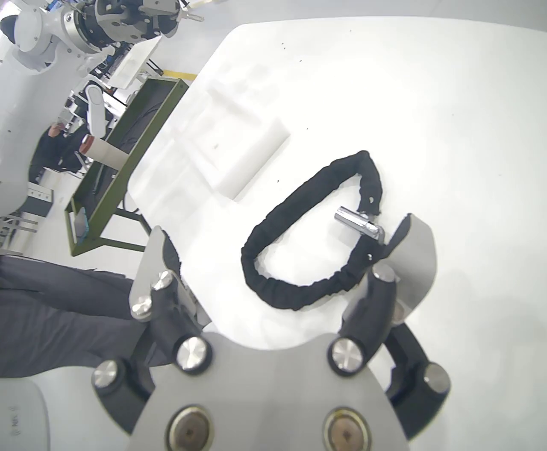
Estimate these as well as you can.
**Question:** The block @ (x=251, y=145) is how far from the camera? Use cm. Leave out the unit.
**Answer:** 32.7

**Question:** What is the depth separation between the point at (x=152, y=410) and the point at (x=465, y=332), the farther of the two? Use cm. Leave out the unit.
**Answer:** 13.2

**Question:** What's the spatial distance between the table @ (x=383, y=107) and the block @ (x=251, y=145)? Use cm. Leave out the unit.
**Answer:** 20.2

